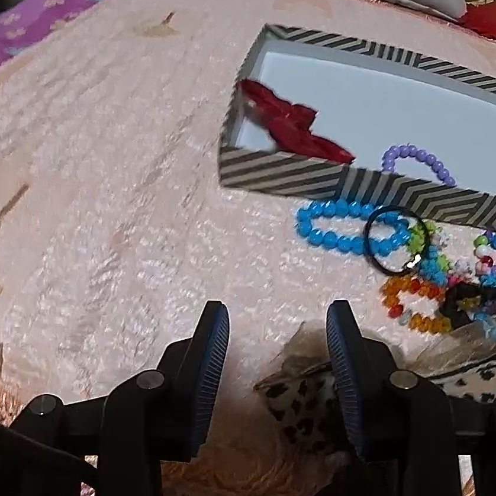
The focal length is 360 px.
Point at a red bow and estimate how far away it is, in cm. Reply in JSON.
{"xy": [286, 121], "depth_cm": 24.0}
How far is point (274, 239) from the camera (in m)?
0.22
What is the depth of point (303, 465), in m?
0.14
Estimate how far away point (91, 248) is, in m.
0.20
